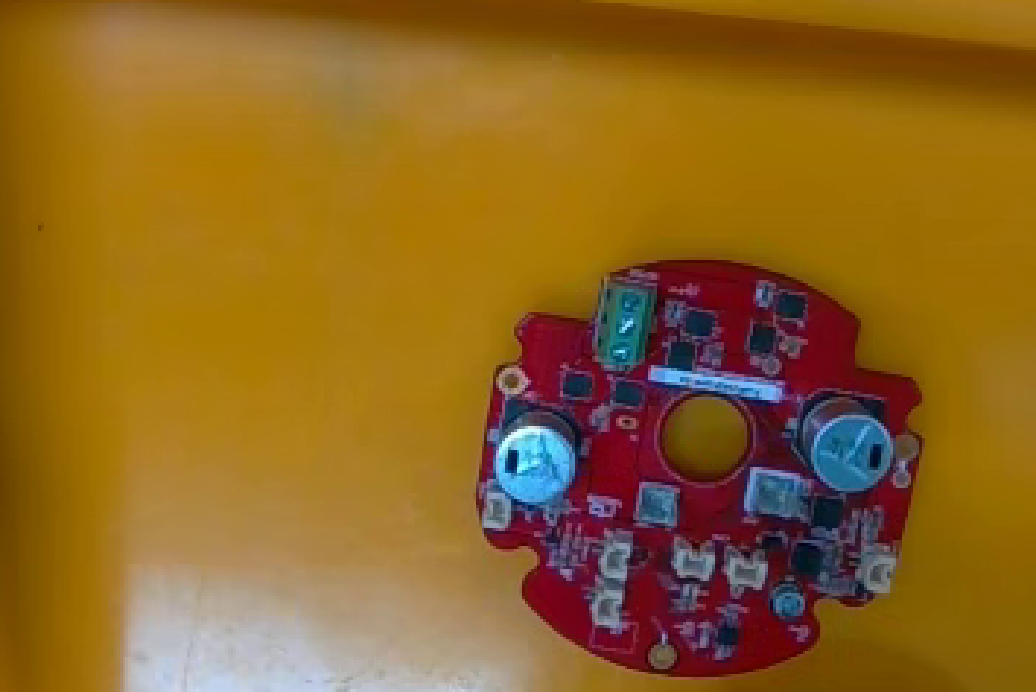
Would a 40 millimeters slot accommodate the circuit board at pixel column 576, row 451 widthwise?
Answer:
no
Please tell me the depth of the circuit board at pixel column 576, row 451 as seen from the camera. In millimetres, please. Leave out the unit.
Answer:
239
